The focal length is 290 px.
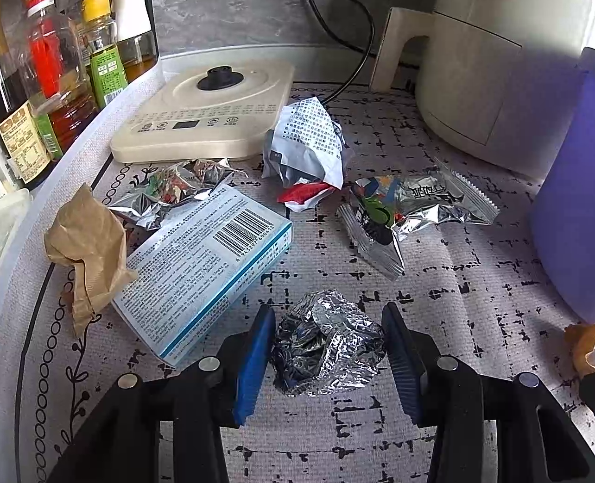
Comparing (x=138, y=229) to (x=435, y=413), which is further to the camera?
(x=138, y=229)

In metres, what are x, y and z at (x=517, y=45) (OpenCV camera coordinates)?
(0.175, -0.164, 0.137)

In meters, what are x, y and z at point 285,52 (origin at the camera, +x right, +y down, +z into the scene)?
(-0.023, -0.267, 0.338)

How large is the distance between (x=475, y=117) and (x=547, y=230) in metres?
0.126

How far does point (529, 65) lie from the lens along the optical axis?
0.142m

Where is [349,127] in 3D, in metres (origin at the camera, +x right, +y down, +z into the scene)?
(0.052, -0.118, 0.275)

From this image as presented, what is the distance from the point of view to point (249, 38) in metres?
0.331

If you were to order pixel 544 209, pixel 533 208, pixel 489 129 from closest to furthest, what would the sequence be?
pixel 544 209 < pixel 533 208 < pixel 489 129

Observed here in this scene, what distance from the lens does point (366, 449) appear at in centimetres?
10.4

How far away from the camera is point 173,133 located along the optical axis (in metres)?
0.221

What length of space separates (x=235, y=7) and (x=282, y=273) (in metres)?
0.375

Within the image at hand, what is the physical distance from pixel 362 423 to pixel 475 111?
0.870 ft

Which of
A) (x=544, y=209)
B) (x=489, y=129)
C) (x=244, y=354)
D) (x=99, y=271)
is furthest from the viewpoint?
(x=489, y=129)

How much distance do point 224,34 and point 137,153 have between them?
0.248 meters

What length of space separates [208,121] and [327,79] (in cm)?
21.9

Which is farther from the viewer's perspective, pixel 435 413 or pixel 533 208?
pixel 533 208

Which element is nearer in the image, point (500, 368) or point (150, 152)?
point (500, 368)

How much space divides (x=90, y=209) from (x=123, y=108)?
248 mm

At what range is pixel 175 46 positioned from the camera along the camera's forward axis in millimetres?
330

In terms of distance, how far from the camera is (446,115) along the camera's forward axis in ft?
0.774

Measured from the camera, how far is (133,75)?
0.287m

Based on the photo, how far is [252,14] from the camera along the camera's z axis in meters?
0.301

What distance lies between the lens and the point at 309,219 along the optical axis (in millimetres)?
194
